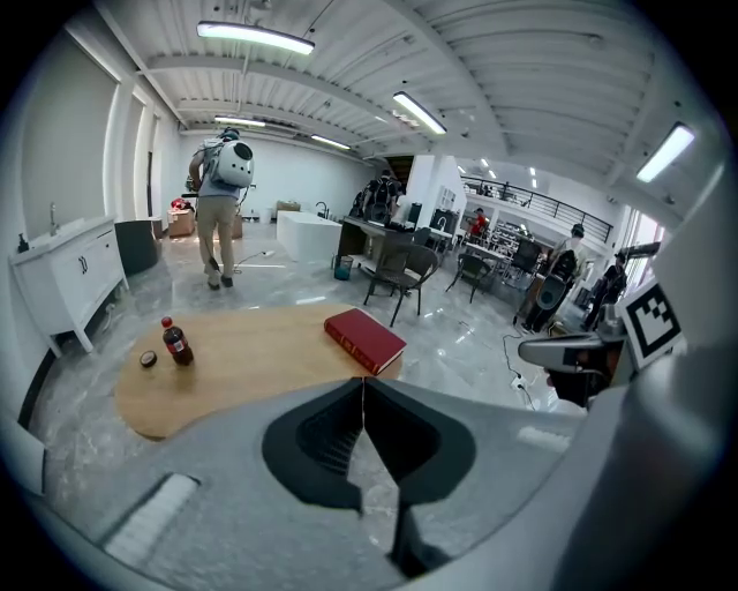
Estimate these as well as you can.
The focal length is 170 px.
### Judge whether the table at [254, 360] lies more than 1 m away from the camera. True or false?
False.

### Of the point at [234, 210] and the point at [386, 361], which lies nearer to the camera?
The point at [386, 361].

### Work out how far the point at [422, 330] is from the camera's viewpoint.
Roughly 1.60 m.

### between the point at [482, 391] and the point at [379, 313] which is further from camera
The point at [379, 313].

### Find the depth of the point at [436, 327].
Roughly 1.69 m.

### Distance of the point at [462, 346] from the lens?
Roughly 1.48 m.

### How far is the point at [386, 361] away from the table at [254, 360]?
Roughly 0.42 m.

